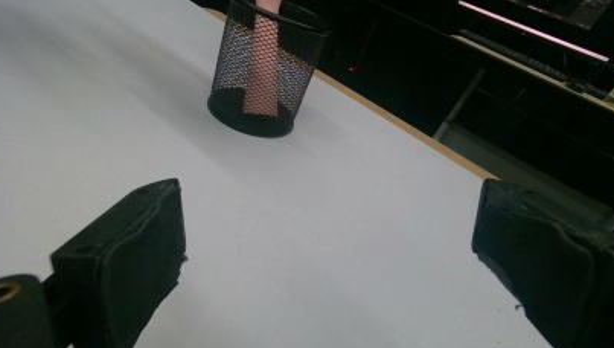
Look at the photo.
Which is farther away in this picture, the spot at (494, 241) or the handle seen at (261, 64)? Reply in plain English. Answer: Ranking the spot at (494, 241) and the handle seen at (261, 64) by depth, the farther comes out as the handle seen at (261, 64).
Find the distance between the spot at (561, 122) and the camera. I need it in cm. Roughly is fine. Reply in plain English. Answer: In this image, the depth of the spot at (561, 122) is roughly 142 cm.
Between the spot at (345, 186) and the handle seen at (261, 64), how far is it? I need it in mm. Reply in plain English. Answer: The straight-line distance between the handle seen at (261, 64) and the spot at (345, 186) is 117 mm.
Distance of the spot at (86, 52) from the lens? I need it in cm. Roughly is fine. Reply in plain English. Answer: The z-distance from the camera to the spot at (86, 52) is 30 cm.
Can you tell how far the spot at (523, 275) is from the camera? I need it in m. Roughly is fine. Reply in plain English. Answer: The spot at (523, 275) appears at a camera distance of 0.07 m.
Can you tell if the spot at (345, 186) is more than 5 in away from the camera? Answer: Yes
